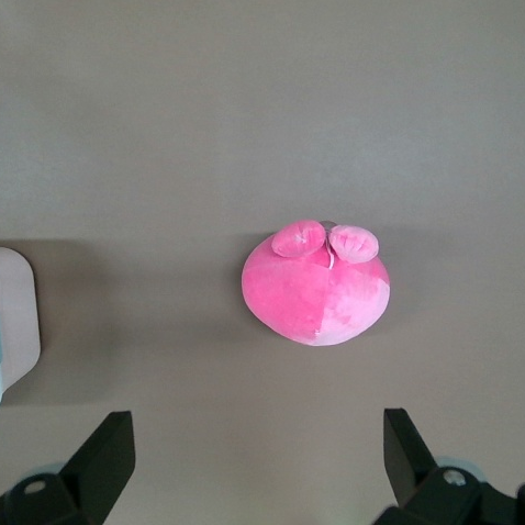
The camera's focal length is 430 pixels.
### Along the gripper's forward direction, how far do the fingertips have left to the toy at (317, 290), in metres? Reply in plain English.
The toy at (317, 290): 0.314 m.

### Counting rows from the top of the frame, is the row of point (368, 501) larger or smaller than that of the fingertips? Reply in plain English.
The row number is larger for point (368, 501).

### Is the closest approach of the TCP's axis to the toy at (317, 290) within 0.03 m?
No

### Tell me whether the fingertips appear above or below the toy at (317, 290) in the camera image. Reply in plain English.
The fingertips appear below the toy at (317, 290) in the camera image.

